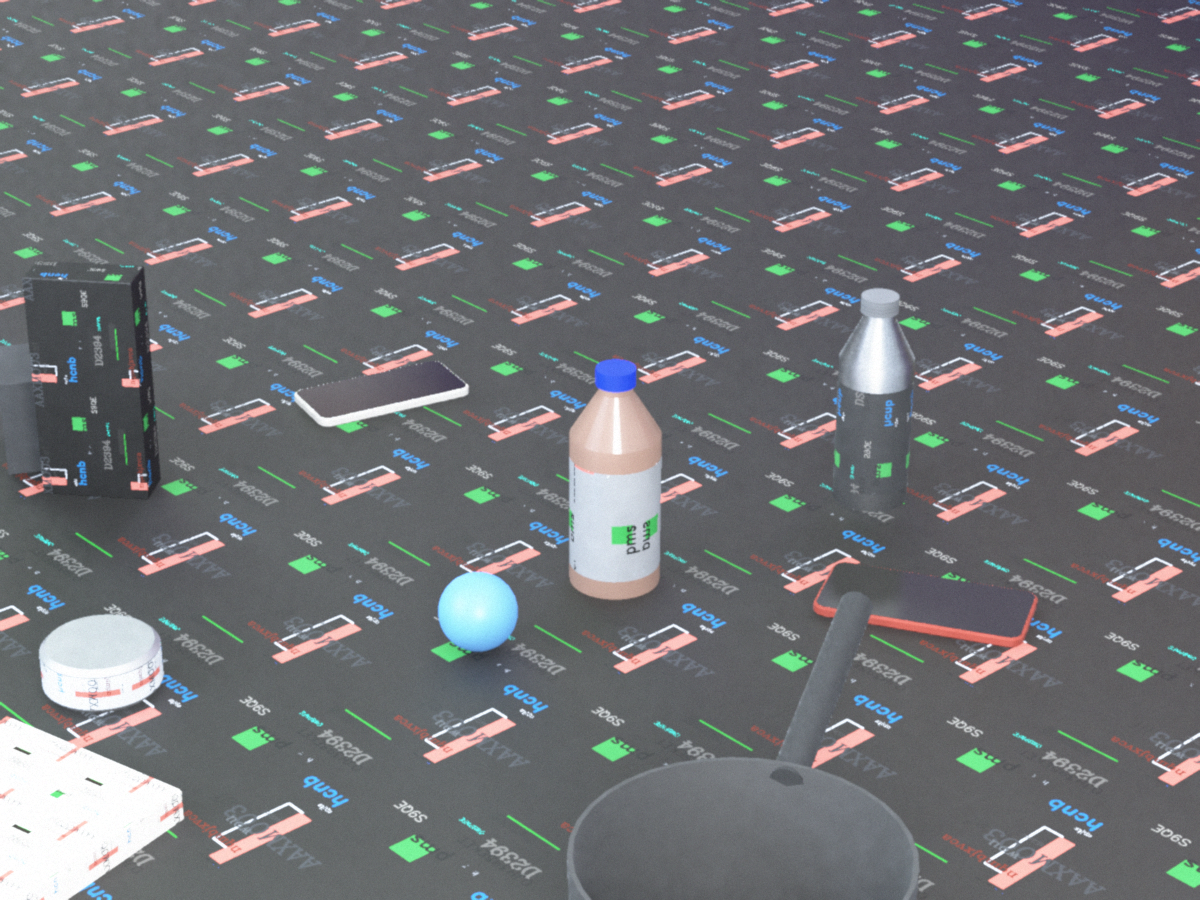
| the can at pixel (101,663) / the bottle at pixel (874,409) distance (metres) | 0.64 |
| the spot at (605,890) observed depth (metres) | 1.56 |
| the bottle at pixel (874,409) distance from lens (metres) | 2.07 |
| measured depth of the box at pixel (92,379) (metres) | 2.08 |
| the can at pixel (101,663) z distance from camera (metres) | 1.82 |
